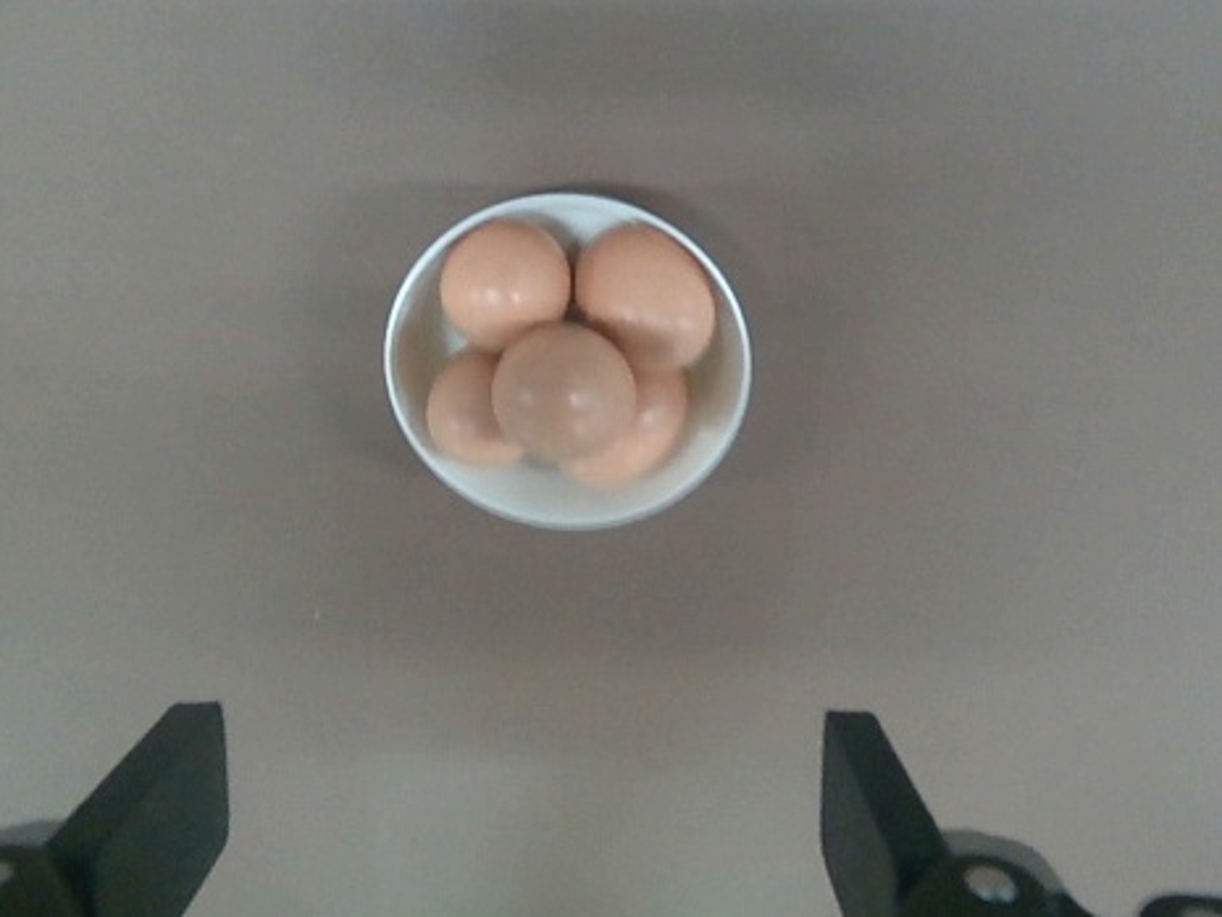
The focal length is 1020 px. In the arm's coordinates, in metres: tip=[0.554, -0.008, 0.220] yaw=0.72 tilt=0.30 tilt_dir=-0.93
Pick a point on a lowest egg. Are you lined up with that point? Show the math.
Lowest egg: pixel (519, 353)
Where the gripper would land: (569, 370)
Offset right in the image: about -0.016 m
Offset up in the image: about 0.002 m
Image right, in the arm's axes = (cos(yaw), sin(yaw)) = (cos(0.72), sin(0.72)) = (0.752, 0.659)
Image up, in the arm's axes = (-sin(yaw), cos(yaw)) = (-0.659, 0.752)
Move = offset right * image right + offset up * image up = -0.016 * (0.752, 0.659) + 0.002 * (-0.659, 0.752) = (-0.013, -0.009) m
Target = tip + move = (0.554, -0.008) + (-0.013, -0.009) = (0.541, -0.017) m
Distance to move = sqrt((-0.013)^2 + (-0.009)^2) = 0.016 m
Lined up (within 0.02 m)? 0.016 < 0.02, so yes
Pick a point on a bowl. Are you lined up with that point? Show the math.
Bowl: pixel (716, 424)
Where the gripper would land: (569, 370)
Offset right in the image: about 0.047 m
Offset up in the image: about -0.036 m
Image right, in the arm's axes = (cos(yaw), sin(yaw)) = (cos(0.72), sin(0.72)) = (0.752, 0.659)
Image up, in the arm's axes = (-sin(yaw), cos(yaw)) = (-0.659, 0.752)
Move = offset right * image right + offset up * image up = 0.047 * (0.752, 0.659) + (-0.036) * (-0.659, 0.752) = (0.059, 0.004) m
Target = tip + move = (0.554, -0.008) + (0.059, 0.004) = (0.613, -0.004) m
Distance to move = sqrt(0.059^2 + 0.004^2) = 0.059 m
Lined up (within 0.02 m)? 0.059 >= 0.02, so no
